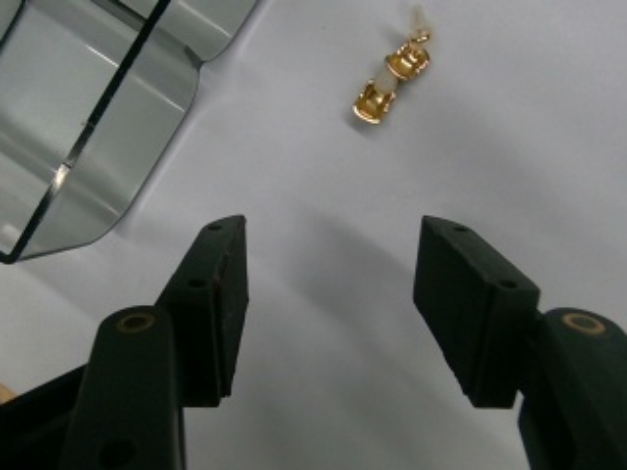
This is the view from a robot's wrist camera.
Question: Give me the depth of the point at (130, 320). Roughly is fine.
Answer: 3 in

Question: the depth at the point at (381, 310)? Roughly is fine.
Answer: 5 in

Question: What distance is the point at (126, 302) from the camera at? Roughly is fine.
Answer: 5 in

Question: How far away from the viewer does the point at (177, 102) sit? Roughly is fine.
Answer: 5 in

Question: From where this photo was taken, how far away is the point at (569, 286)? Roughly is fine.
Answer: 5 in

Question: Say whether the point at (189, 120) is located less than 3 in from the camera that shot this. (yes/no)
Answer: no

